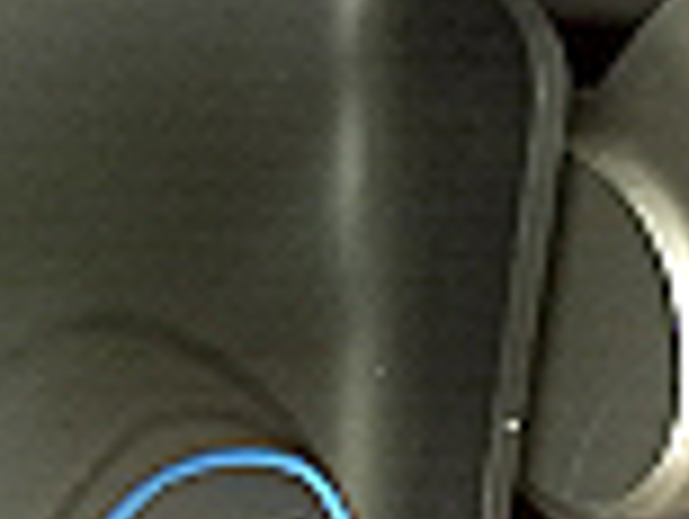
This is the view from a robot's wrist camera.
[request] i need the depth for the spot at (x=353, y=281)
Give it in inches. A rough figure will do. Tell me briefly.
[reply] From the lens, the spot at (x=353, y=281) is about 9 in away.
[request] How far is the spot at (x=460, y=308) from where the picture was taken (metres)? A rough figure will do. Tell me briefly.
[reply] From the viewpoint of this photo, the spot at (x=460, y=308) is 0.21 m away.
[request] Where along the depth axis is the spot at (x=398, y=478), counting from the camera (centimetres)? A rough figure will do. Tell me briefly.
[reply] Looking through the camera, the spot at (x=398, y=478) is about 23 cm away.
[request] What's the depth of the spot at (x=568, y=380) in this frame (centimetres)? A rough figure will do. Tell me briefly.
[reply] The spot at (x=568, y=380) has a depth from the camera of 21 cm.
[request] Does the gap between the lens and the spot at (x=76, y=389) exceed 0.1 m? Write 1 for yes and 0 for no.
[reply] 1
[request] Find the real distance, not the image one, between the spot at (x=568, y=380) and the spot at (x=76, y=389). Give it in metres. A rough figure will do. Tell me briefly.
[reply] The 3D distance between the spot at (x=568, y=380) and the spot at (x=76, y=389) comes to 0.12 m.
